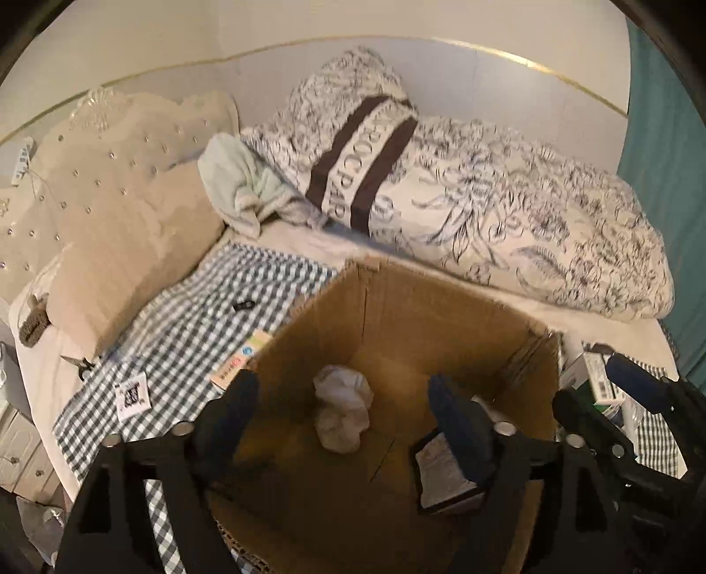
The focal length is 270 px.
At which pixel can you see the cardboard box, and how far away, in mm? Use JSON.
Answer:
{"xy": [441, 318], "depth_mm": 276}

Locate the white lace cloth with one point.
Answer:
[342, 411]

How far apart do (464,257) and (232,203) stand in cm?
48.6

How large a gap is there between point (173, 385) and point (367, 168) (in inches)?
18.19

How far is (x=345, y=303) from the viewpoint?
0.935 ft

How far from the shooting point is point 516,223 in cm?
40.2

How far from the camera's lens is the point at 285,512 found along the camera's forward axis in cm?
21.6

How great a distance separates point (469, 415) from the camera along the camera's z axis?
8.0 cm

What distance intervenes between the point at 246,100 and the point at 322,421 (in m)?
1.64

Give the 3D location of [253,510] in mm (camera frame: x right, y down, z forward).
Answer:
(-93, 217, 213)

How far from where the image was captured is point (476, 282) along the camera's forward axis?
18.98 inches

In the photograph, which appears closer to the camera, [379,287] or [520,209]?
[379,287]

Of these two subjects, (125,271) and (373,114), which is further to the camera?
(373,114)

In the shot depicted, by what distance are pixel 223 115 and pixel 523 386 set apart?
1.68 meters

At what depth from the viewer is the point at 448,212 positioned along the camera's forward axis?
417mm

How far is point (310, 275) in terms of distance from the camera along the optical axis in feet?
1.59

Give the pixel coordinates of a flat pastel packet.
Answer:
[241, 360]

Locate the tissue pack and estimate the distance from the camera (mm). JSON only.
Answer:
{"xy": [446, 477], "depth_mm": 196}

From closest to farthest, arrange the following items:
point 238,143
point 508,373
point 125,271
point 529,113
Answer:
point 508,373 < point 125,271 < point 238,143 < point 529,113

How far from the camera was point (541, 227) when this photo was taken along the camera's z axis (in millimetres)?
392

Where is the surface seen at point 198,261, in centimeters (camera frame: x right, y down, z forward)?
(-30.0, -8.8, 51.0)
